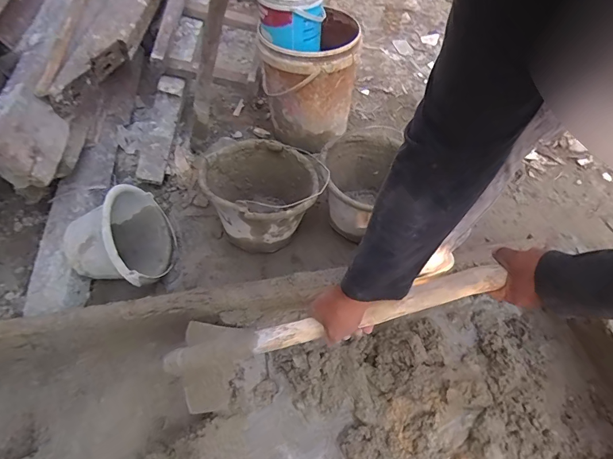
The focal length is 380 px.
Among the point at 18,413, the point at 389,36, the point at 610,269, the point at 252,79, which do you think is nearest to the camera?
the point at 610,269

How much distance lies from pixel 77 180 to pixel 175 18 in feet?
2.438

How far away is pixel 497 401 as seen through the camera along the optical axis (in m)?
0.800

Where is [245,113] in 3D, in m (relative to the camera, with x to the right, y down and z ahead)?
(-0.233, -0.449, 1.499)

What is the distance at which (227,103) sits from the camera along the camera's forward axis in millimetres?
1524

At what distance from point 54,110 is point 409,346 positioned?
3.652ft

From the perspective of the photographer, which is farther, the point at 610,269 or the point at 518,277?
the point at 518,277

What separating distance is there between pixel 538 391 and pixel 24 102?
4.699 ft

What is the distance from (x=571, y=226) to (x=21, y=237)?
166.4 cm

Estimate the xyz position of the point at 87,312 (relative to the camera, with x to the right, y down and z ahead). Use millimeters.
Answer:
(-489, 187, 893)

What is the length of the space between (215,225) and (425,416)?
755 mm

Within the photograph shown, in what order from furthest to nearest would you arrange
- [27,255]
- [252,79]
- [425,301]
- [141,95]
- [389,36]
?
[389,36], [141,95], [252,79], [27,255], [425,301]

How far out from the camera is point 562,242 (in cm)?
92.2

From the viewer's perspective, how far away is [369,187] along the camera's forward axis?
1205 mm

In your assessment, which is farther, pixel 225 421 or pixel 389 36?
pixel 389 36

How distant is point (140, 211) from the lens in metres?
1.119

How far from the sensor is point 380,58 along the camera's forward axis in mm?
1727

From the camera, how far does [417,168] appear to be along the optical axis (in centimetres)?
38.6

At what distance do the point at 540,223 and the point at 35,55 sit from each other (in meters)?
1.554

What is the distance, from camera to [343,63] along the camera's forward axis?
43.64 inches

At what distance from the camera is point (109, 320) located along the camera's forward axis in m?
0.908

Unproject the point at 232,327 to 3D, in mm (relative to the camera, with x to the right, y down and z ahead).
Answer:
(-169, 226, 899)

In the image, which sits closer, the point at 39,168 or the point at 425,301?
the point at 425,301
